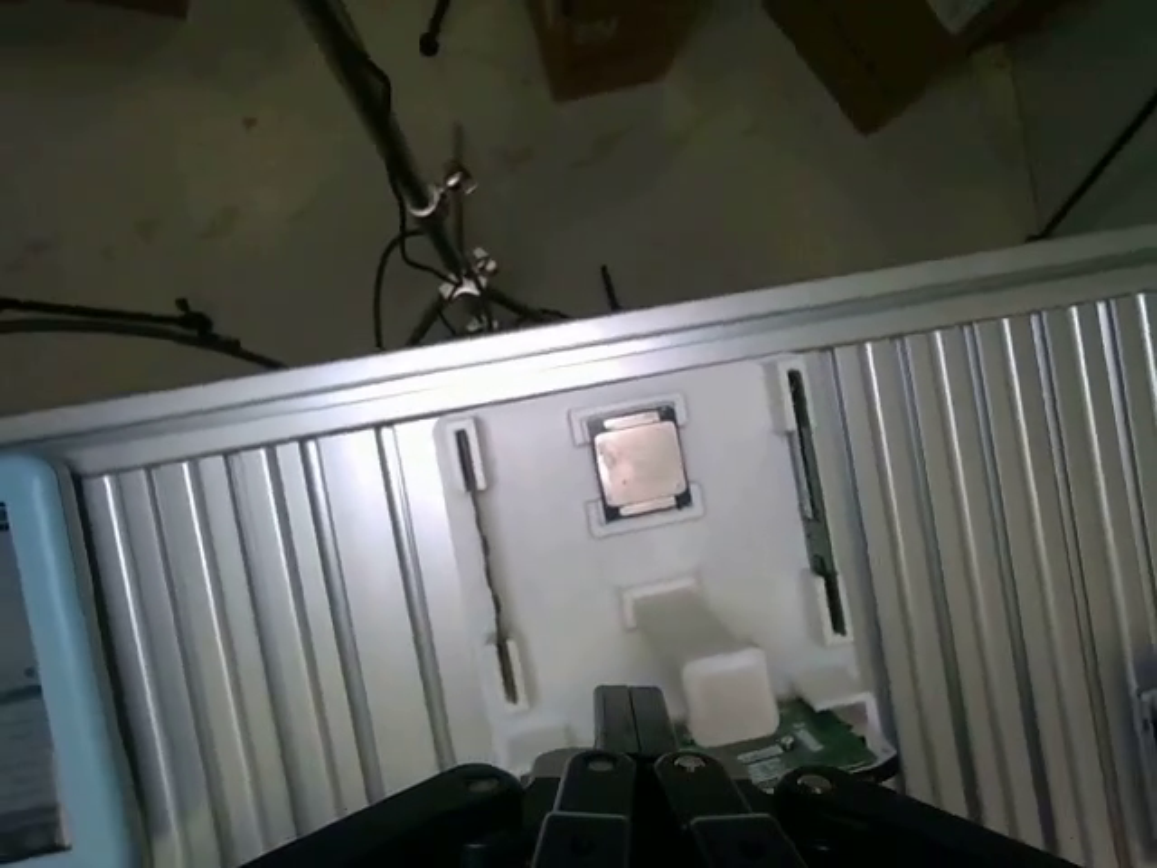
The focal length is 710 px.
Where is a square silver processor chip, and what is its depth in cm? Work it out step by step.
Pixel: (637, 447)
Edge pixels: (631, 415), (649, 512)
Size in the image = sqrt((649 - 631)**2 + (512 - 415)**2) = 99 px
True size ~ 4.9 cm
Distance from the camera = focal length * true size / size in the image = 710 * 4.9 / 99 = 35.1 cm
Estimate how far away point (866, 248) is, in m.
1.24
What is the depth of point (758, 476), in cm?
36.8
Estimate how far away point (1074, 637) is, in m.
0.39
